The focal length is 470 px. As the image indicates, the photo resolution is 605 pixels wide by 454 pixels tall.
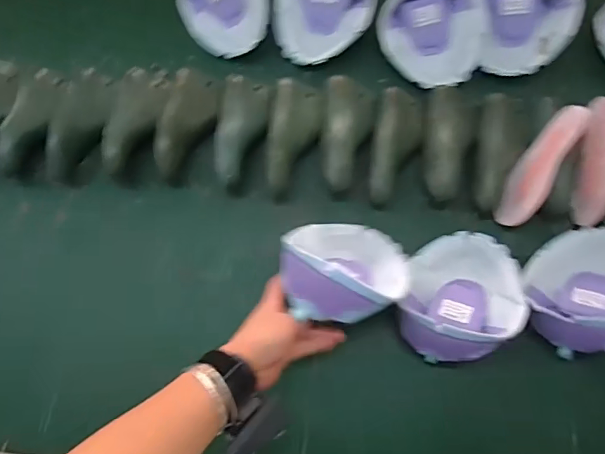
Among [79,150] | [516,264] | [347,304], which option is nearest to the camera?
[347,304]

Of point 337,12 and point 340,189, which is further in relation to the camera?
point 337,12

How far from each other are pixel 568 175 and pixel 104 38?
0.67m

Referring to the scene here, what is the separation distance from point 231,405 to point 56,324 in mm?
305

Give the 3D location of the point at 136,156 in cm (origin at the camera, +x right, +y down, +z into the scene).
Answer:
(-22.3, -9.4, 62.8)

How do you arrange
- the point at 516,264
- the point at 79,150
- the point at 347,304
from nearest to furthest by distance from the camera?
the point at 347,304, the point at 516,264, the point at 79,150

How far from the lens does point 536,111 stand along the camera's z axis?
0.62 meters

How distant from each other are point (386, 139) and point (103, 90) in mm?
394

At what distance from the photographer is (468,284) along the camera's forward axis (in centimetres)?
57.7

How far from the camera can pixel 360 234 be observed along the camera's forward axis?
1.942 ft

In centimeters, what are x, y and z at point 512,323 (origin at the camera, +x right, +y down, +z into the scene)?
(23.5, 10.8, 52.1)

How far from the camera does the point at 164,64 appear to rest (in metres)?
0.71

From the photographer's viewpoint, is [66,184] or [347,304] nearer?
[347,304]

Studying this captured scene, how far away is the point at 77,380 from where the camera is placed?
1.903ft

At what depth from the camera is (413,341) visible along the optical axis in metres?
0.55

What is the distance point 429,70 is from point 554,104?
16.7 cm

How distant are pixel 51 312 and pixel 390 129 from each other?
0.48m

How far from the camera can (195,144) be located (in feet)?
2.02

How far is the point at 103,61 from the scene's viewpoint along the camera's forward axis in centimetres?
67.4

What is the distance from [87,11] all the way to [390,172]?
1.714ft

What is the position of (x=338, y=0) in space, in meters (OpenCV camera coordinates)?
(0.051, -0.322, 0.664)

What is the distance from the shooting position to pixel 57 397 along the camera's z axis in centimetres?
55.8

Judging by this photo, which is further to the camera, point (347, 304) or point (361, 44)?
point (361, 44)
